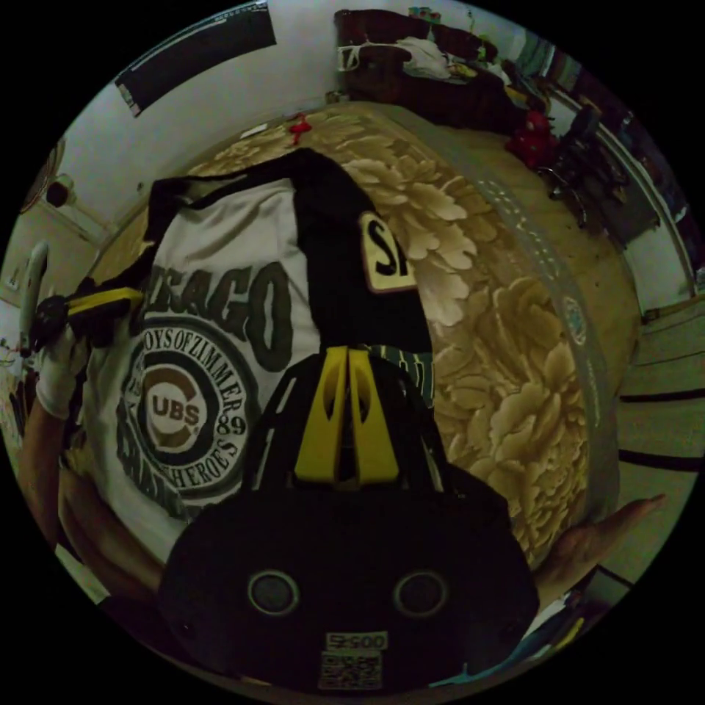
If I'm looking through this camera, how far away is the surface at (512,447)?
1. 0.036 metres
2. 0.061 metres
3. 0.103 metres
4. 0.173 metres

4

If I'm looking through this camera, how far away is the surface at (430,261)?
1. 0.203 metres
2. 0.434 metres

1

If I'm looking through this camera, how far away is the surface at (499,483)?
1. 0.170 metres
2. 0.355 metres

1

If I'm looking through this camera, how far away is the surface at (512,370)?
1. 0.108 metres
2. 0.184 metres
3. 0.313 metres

2

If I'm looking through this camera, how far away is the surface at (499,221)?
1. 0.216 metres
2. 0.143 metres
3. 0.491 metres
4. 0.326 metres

1

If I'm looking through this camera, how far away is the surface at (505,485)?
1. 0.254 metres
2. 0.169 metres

2

